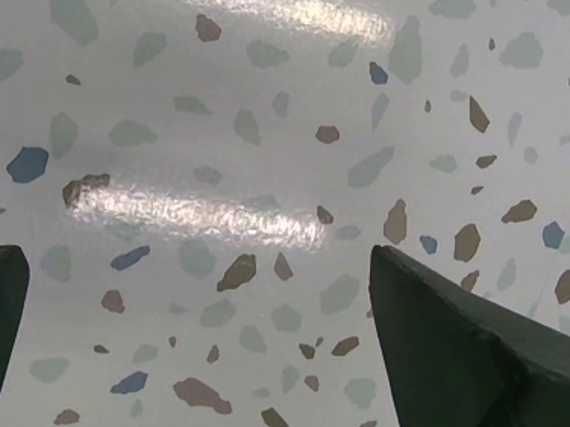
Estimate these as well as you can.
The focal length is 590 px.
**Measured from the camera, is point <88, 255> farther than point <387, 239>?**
no

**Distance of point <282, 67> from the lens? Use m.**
Roughly 0.225 meters from the viewpoint.

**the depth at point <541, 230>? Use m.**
Depth: 0.300 meters.

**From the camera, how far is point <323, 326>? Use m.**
Looks like 0.274 meters.

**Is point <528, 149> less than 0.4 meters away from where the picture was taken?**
yes

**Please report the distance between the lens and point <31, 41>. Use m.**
Point <31, 41> sits about 0.191 meters away.

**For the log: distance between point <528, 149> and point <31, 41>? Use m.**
It comes to 0.219 meters.

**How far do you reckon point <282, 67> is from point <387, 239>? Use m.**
0.093 meters or so.

